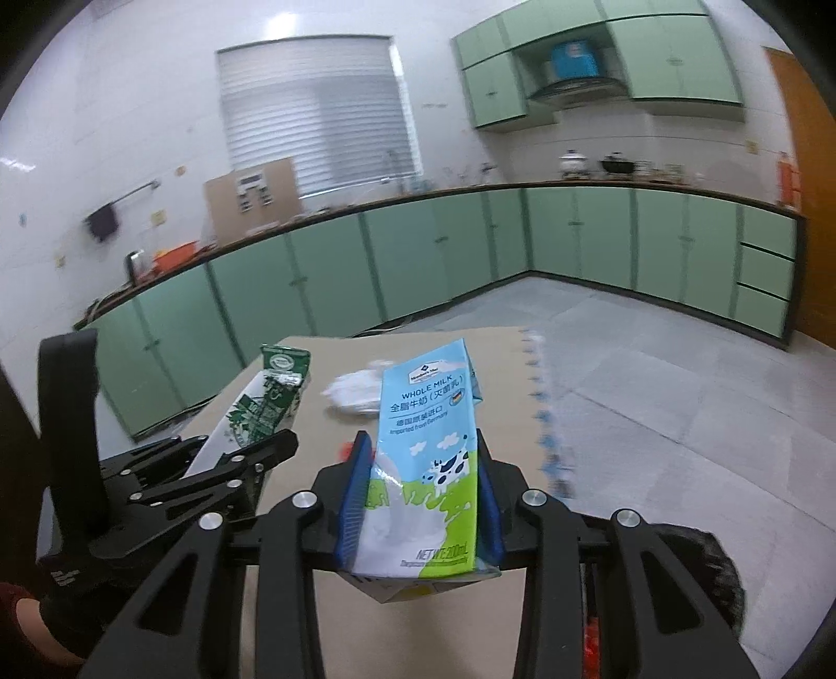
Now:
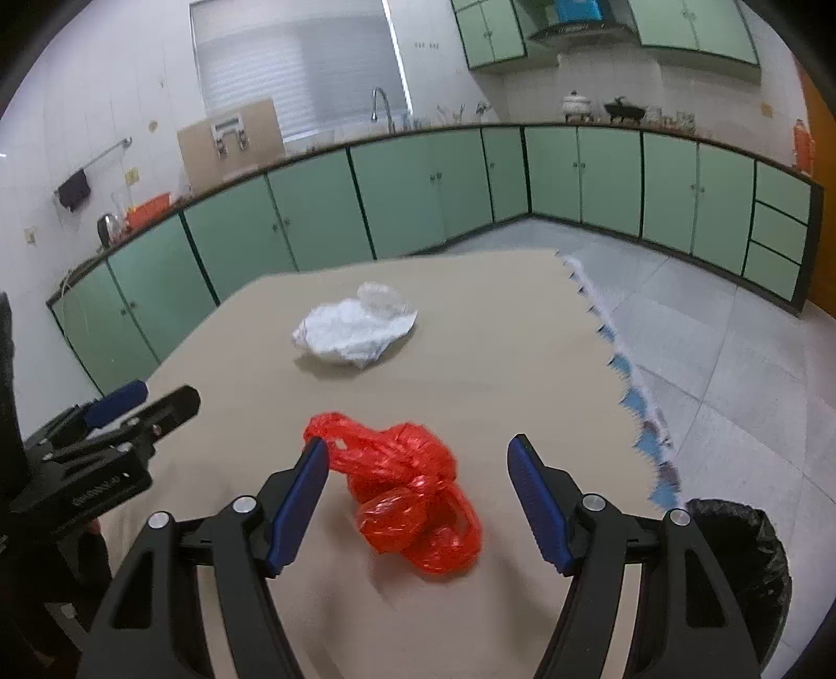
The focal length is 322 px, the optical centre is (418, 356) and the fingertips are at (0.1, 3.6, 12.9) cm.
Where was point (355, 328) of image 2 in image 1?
[368, 391]
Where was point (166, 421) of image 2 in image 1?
[268, 460]
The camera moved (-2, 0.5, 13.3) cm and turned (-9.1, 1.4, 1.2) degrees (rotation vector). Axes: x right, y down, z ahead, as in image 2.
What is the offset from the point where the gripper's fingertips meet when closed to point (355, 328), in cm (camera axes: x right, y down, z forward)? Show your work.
In image 1: (368, 391)
Lens distortion: small
With the camera's turn undone = (368, 391) rotated by (9.1, -1.4, -1.2) degrees = (360, 341)
Shift in y = 341 - 328 = 13 px
Pixels from centre = 341 - 356 = -15 px
Depth = (focal length × move down - pixels from centre × move ahead) / shift = (322 × 0.5 - (-15) × 13.3) / 13 = (161 - (-199.5)) / 13 = 360.5 / 13 = 27.7 cm
Right of the camera ≈ -5.6 cm
Down from the camera ≈ -2.5 cm
From the fingertips = (right, down, depth) - fingertips = (-5.6, -2.5, 27.7) - (0.1, 3.6, 12.9) = (-5.7, -6.1, 14.8) cm
Between the fingers? no
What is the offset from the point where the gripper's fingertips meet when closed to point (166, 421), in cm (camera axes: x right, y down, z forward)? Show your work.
In image 1: (268, 460)
Lens distortion: too large to triangulate
Depth ≈ 11.6 cm
Right of the camera ≈ -12.0 cm
Down from the camera ≈ 3.1 cm
From the fingertips = (right, down, depth) - fingertips = (-12.0, 3.1, 11.6) - (0.1, 3.6, 12.9) = (-12.1, -0.5, -1.3) cm
Between the fingers? no
